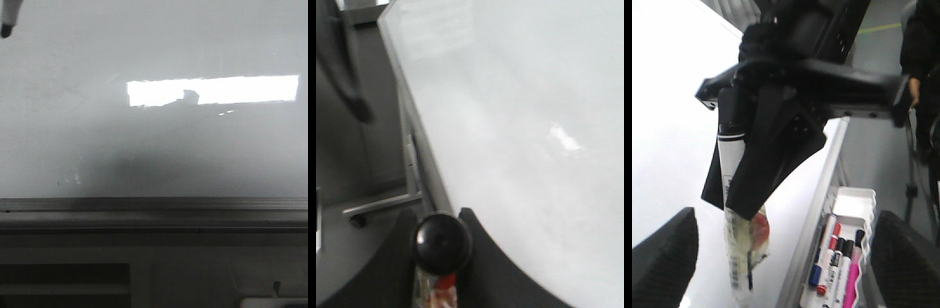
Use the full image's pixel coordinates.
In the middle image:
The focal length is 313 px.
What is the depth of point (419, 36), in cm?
57.4
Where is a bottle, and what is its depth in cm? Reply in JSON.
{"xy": [442, 240], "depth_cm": 7.4}
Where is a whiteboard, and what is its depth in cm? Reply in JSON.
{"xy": [539, 128], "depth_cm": 31.8}
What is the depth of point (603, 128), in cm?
26.9
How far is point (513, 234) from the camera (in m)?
0.30
